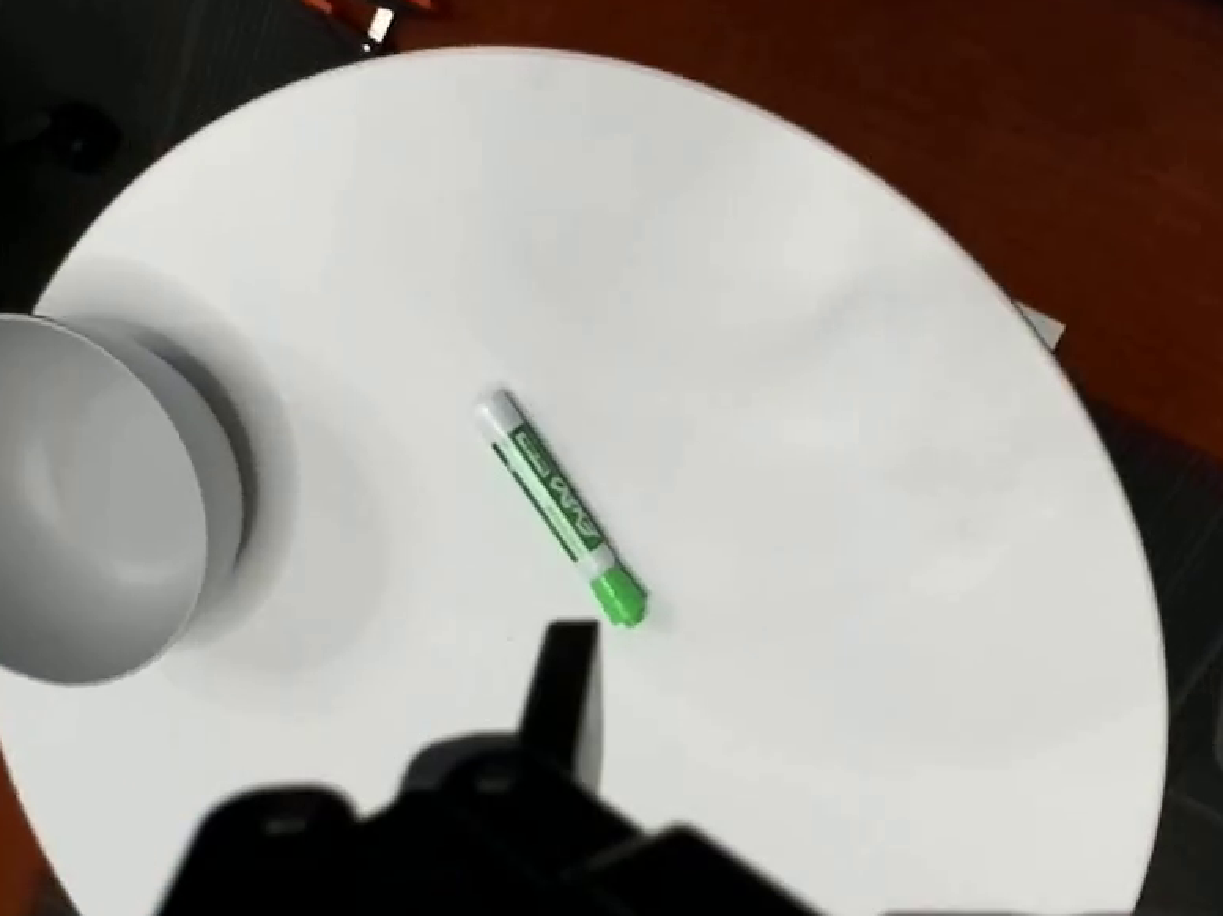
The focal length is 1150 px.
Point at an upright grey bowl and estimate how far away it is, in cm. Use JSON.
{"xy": [46, 501], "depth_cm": 59.3}
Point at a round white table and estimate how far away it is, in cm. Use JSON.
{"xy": [809, 359], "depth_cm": 48.1}
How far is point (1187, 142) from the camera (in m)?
1.141
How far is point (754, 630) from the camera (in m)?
0.524
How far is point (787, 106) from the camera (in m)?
1.220
